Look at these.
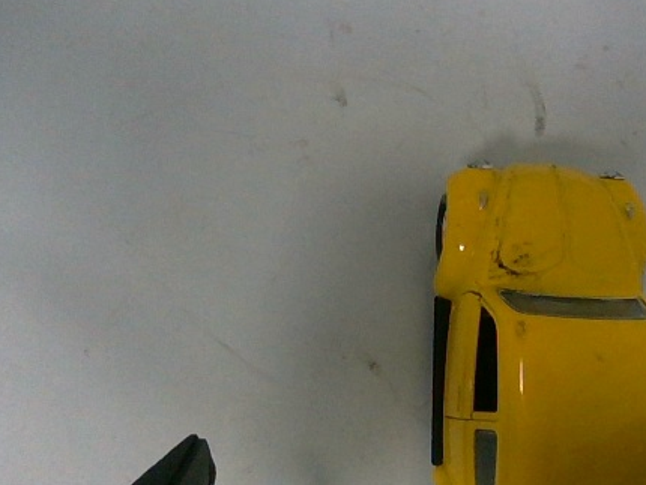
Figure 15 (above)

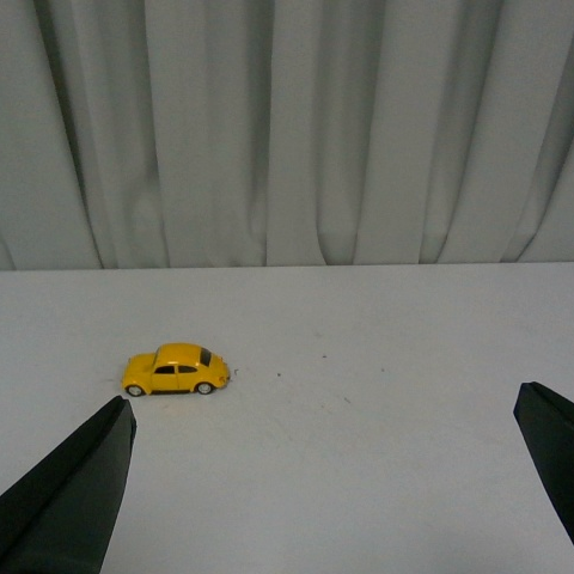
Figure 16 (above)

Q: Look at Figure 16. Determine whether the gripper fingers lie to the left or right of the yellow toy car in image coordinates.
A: Right
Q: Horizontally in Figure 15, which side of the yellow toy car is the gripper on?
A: Left
